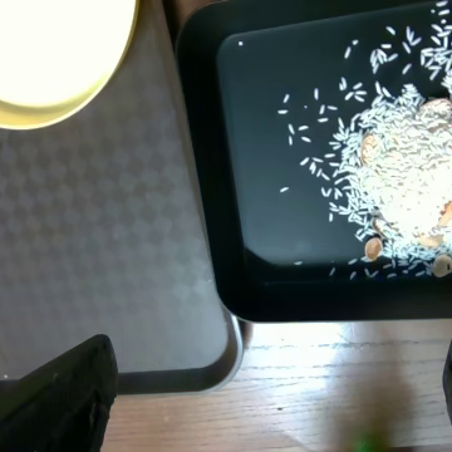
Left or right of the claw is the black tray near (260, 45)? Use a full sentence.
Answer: Measured against the claw, the black tray near (260, 45) lies left.
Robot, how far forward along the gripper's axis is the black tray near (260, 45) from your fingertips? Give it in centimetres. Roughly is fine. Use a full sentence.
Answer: The black tray near (260, 45) lies ahead of the gripper tips, along the gripper axis, by 20 centimetres.
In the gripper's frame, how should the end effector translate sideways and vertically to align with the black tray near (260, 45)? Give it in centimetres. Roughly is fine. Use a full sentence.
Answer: In the tool frame, pointing the fingers straight at the black tray near (260, 45) calls for a shift of 1 centimetre left and 7 centimetres up.
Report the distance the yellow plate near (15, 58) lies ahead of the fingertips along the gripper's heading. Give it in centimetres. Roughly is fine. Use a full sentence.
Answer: Looking down the gripper's axis, the fingertips are behind the yellow plate near (15, 58) by 23 centimetres.
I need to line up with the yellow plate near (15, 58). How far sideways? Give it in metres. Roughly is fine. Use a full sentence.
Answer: For the fingers to line up with the yellow plate near (15, 58), the hand should shift 0.18 metres left.
